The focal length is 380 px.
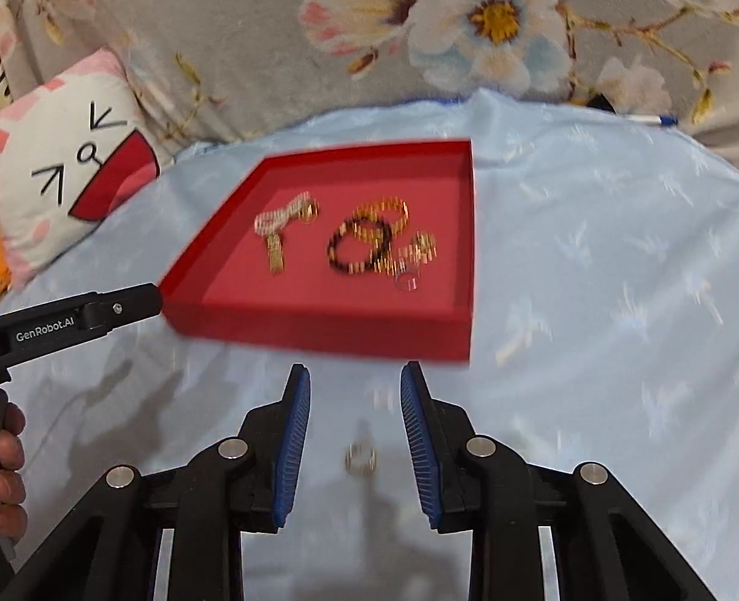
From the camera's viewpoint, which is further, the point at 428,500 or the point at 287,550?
the point at 287,550

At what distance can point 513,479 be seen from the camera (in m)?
0.069

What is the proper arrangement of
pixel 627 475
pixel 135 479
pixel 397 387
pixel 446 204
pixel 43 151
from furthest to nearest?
1. pixel 43 151
2. pixel 446 204
3. pixel 397 387
4. pixel 627 475
5. pixel 135 479

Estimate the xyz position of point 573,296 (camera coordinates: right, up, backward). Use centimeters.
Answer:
(15.3, 0.1, -25.6)

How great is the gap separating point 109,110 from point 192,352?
50.7 cm

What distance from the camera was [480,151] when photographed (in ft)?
1.293

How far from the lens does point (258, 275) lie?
33.7 centimetres

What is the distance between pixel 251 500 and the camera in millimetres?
67

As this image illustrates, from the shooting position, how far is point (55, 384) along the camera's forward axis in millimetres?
275

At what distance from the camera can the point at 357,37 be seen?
426 millimetres

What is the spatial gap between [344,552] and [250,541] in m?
0.053

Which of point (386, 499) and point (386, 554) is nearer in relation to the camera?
point (386, 554)

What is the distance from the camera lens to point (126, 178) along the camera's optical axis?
509mm

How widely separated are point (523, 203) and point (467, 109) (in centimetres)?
19.7

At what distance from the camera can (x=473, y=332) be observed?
0.254 metres

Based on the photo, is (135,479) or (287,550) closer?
(135,479)

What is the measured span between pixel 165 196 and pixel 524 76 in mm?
544

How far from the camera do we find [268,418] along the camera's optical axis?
0.305 ft

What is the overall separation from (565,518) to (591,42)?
0.537 metres

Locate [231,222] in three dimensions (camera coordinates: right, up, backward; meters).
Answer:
(-0.141, 0.079, -0.366)

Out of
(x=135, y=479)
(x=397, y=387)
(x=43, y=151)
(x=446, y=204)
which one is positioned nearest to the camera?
(x=135, y=479)

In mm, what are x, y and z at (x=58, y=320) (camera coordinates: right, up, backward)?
(-122, -10, -113)

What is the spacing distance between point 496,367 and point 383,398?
7.4cm
